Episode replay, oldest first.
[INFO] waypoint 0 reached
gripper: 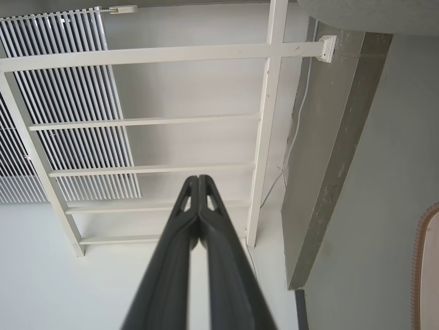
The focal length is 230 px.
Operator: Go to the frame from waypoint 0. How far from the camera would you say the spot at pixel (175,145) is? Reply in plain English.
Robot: The camera is 105.7 centimeters from the spot at pixel (175,145).
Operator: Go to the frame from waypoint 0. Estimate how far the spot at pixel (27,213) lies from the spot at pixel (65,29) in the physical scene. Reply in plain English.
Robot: Looks like 98.4 centimeters.
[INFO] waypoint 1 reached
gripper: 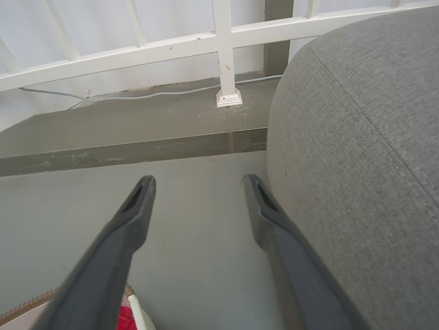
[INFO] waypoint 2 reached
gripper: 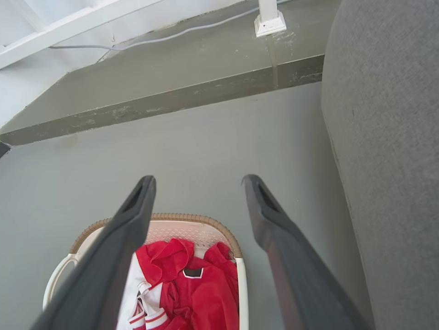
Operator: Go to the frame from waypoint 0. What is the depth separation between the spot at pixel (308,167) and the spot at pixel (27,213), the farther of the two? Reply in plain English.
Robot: That's about 21.1 centimeters.
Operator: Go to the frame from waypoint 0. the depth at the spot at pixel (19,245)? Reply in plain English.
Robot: Around 101.2 centimeters.
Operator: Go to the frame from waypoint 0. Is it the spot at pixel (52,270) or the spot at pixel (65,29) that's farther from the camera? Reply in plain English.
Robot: The more distant is the spot at pixel (52,270).
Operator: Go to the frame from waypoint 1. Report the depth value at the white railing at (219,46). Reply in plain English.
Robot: Approximately 53.6 centimeters.
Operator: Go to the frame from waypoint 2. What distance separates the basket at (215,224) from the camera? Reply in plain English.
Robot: Estimated at 29.8 centimeters.
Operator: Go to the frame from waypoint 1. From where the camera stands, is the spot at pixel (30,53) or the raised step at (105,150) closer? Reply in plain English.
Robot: Should be the raised step at (105,150).
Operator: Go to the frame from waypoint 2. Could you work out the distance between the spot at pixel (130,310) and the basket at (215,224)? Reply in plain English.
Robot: Around 20.5 centimeters, point to point.
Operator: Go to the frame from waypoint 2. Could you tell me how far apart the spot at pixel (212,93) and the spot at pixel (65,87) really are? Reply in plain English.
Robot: Approximately 56.0 centimeters.
